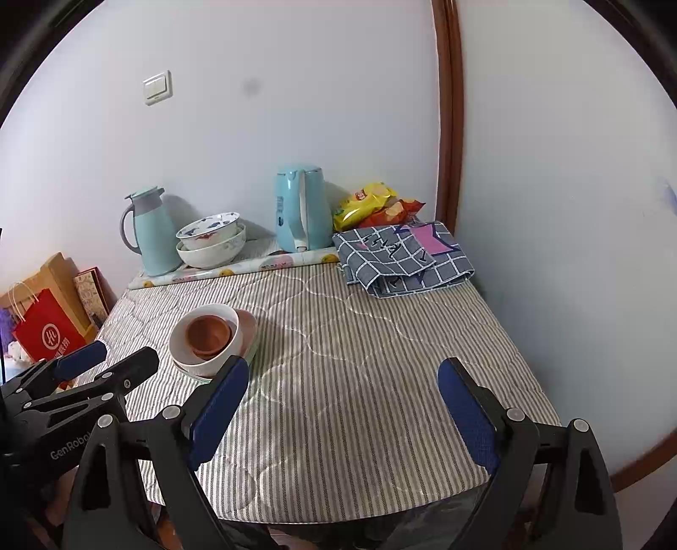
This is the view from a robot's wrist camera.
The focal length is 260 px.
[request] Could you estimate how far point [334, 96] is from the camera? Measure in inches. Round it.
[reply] Looks like 22 inches.
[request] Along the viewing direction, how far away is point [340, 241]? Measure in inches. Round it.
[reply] 22 inches from the camera.
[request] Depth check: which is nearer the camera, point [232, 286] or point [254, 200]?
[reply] Pretty sure it's point [232, 286].
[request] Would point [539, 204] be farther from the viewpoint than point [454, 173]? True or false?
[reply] False.
